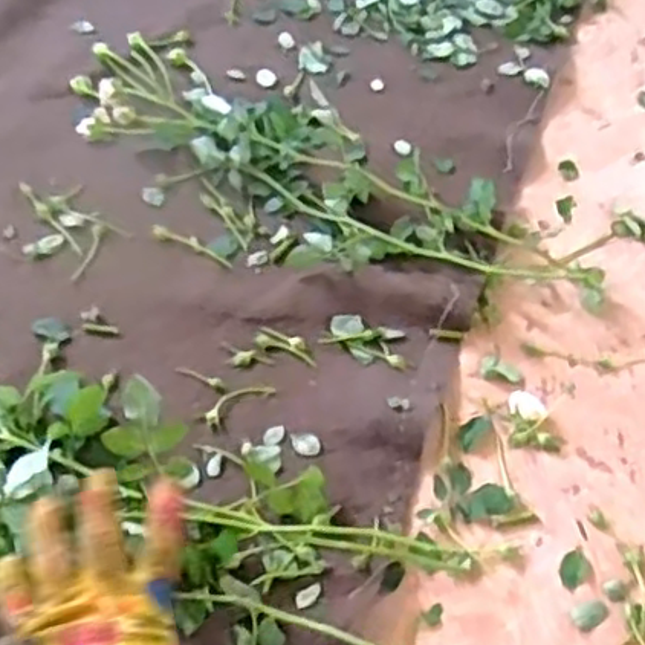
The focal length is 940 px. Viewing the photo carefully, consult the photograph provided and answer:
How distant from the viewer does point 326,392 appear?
699 mm

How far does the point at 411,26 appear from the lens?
92.7 centimetres

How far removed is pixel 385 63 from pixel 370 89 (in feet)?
0.13

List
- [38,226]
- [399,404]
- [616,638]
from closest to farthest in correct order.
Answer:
1. [616,638]
2. [399,404]
3. [38,226]

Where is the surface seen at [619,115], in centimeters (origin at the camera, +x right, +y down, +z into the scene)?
(27.5, -19.1, 86.9)

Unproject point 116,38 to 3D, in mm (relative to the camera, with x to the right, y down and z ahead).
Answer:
(-195, -269, 920)

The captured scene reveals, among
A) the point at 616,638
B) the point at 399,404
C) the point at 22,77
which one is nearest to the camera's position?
the point at 616,638

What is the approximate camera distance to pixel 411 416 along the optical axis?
26.45 inches

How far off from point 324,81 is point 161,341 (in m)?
0.32

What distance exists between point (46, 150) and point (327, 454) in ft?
1.27

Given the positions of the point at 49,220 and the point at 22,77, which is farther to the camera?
the point at 22,77

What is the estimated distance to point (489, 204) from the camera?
772 millimetres

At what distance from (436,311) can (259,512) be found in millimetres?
207

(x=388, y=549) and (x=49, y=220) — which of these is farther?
(x=49, y=220)

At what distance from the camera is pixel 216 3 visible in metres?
0.94

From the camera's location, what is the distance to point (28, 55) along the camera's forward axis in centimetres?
90.5

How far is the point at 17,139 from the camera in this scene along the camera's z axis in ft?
2.79

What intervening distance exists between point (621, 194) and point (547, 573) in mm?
353

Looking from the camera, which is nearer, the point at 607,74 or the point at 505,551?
the point at 505,551

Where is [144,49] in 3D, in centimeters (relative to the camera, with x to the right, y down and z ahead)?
(-16.3, -25.0, 88.8)

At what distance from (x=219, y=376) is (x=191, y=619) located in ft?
0.60

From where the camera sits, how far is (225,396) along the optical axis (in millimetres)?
702

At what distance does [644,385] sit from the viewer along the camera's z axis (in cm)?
71.3
